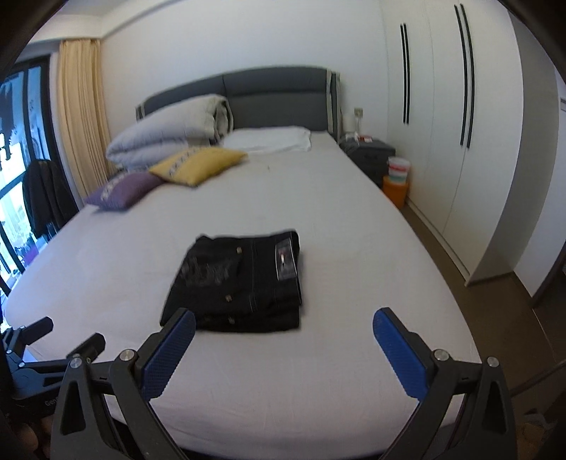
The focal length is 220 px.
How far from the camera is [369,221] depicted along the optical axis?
58.6 cm

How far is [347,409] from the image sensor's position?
0.22m

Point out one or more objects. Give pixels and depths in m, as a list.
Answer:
- pants [241,283]: 0.379 m

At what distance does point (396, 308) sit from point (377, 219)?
1.059 feet

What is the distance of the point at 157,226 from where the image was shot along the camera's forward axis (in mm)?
635

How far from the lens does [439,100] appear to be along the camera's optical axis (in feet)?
3.55

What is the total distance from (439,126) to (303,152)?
1.18m

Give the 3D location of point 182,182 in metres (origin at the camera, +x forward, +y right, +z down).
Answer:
(0.915, -0.466, -0.297)

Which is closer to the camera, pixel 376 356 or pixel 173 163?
pixel 376 356

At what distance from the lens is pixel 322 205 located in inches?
26.59

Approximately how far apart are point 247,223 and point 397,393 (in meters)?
0.54

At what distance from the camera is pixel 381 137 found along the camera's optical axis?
2.13m

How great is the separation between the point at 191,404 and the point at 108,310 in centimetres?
29.9

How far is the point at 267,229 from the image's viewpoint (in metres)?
0.58

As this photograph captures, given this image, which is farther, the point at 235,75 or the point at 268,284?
the point at 235,75

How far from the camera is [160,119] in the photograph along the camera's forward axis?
122.0 cm

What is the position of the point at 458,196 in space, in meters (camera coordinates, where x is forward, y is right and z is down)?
(1.153, 1.272, -0.352)

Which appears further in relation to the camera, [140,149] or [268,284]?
[140,149]
